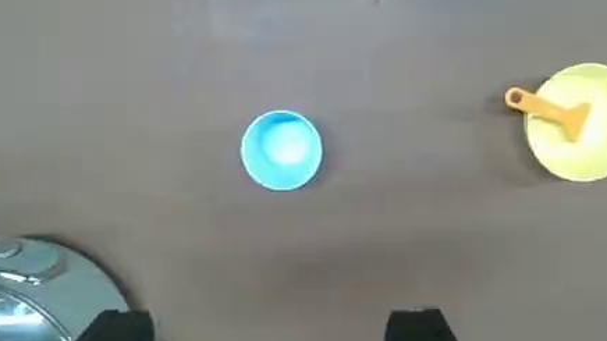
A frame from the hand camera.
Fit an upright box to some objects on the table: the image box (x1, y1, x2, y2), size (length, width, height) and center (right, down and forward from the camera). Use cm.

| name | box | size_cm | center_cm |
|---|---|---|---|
| blue cup | [241, 110, 323, 191] | [7.8, 7.7, 5.3] | [-2.1, -2.5, 56.7] |

